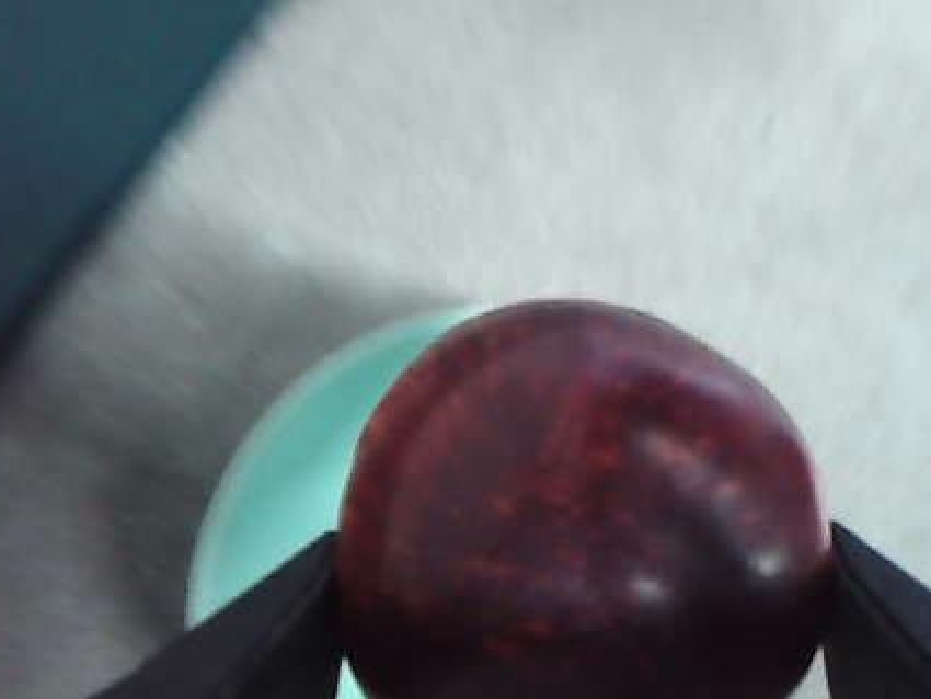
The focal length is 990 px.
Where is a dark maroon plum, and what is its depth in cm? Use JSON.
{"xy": [585, 555], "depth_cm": 10.7}
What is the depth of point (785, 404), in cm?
29.4
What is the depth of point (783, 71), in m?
0.334
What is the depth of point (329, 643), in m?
0.111
